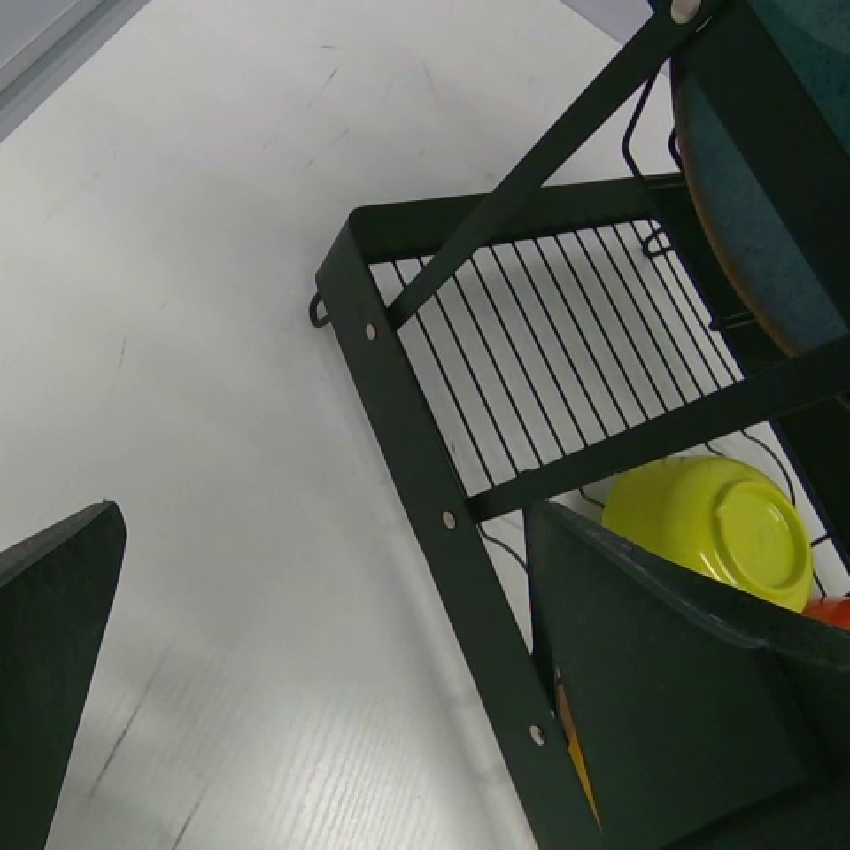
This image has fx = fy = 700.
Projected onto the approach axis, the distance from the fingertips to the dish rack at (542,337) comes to 241 mm.
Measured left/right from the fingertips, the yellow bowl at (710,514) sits 187 mm to the right.
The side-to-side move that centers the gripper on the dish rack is 133 mm to the right.
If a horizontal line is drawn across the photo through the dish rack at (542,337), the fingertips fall below it.
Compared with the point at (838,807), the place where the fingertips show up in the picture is higher.
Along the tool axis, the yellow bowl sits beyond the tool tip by 103 mm.
